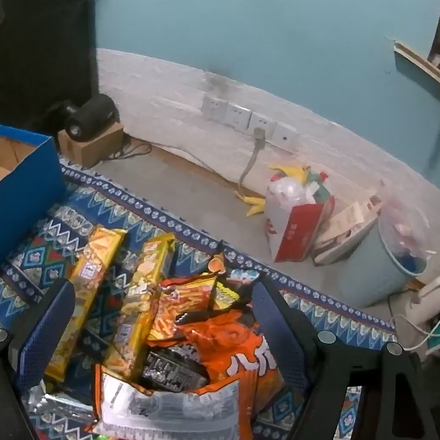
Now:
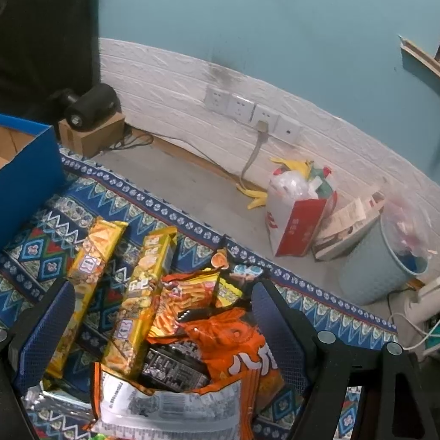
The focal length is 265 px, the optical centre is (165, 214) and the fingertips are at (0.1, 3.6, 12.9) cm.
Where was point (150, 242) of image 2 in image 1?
[149, 248]
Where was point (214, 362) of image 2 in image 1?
[212, 364]
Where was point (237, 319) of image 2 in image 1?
[234, 321]
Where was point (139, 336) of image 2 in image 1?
[139, 339]
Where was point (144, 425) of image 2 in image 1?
[144, 425]
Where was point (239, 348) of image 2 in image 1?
[236, 349]
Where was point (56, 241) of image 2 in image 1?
[57, 249]
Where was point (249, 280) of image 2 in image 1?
[246, 283]
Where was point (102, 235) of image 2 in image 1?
[102, 242]
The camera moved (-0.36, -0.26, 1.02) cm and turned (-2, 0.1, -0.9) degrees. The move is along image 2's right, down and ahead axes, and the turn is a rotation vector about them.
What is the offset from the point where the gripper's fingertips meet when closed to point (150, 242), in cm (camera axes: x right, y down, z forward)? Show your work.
In image 1: (149, 248)
Lens distortion: small
Without the rotation = (149, 248) rotated by (2, -0.1, 0.9) degrees = (148, 238)
Disparity in y = 238 - 242 = -4 px, too small to triangulate
Depth by eye ≈ 34.4 cm
Right of the camera = (x - centre x) * depth / focal length = (150 - 165) * 34.4 / 265 = -1.9 cm
Down from the camera = (y - centre y) * depth / focal length = (242 - 214) * 34.4 / 265 = 3.6 cm
Offset = (right, down, depth) - fingertips = (-1.9, 3.6, 34.4) - (0.1, 3.6, 12.9) = (-2.0, 0.0, 21.5) cm
Would closing now pinch that exact spot? no
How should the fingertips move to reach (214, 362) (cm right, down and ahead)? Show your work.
In image 1: (212, 364)
Lens distortion: too large to triangulate
Depth by eye ≈ 24.4 cm
Right of the camera ≈ 5.2 cm
Down from the camera ≈ 15.6 cm
Offset = (right, down, depth) - fingertips = (5.2, 15.6, 24.4) - (0.1, 3.6, 12.9) = (5.1, 12.0, 11.5) cm
Would closing now pinch that exact spot? no
